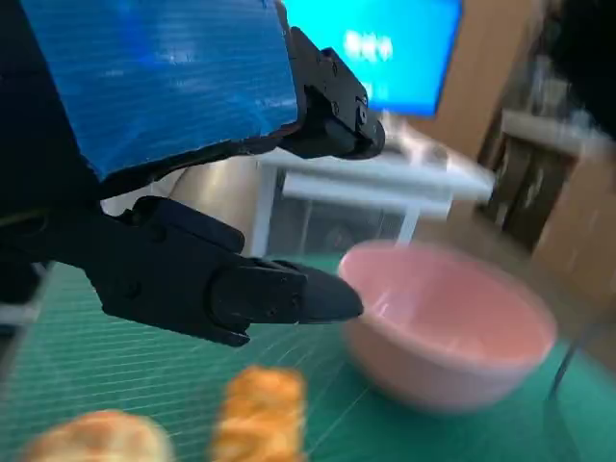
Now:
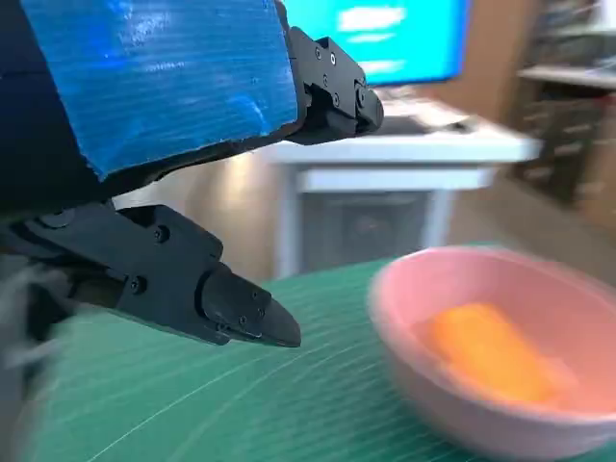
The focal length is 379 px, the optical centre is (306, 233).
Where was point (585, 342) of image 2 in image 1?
[501, 332]
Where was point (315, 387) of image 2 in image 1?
[271, 346]
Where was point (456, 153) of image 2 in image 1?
[427, 177]
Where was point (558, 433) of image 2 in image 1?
[461, 383]
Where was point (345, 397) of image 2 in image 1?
[296, 356]
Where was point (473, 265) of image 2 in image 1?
[420, 261]
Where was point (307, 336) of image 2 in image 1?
hidden
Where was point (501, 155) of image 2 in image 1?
[467, 185]
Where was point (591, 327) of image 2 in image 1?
[506, 320]
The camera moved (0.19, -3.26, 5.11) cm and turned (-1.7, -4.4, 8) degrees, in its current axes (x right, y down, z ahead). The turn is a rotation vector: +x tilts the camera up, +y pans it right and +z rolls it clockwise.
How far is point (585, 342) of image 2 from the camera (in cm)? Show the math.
Match in image 1: (501, 332)
Lens distortion: small
With the camera's turn undone = (501, 332) rotated by (1.7, 4.4, -8) degrees = (550, 293)
Parallax in y = 293 − 342 = -49 px
Pixels from centre = 293 − 233 = 60 px
Depth = (focal length × move down − pixels from centre × move ahead) / parallax = (379 × (-3.26) − 60 × 5.11) / (-49) = (-1235.54 − 306.6) / (-49) = -1542.14 / (-49) = 31.5 cm
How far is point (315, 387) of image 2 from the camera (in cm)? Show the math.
Match in image 1: (271, 346)
Lens distortion: small
With the camera's turn undone = (271, 346) rotated by (1.7, 4.4, -8) degrees = (315, 335)
Parallax in y = 335 − 387 = -52 px
Pixels from centre = 335 − 233 = 102 px
Depth = (focal length × move down − pixels from centre × move ahead) / parallax = (379 × (-3.26) − 102 × 5.11) / (-52) = (-1235.54 − 521.22) / (-52) = -1756.76 / (-52) = 33.8 cm
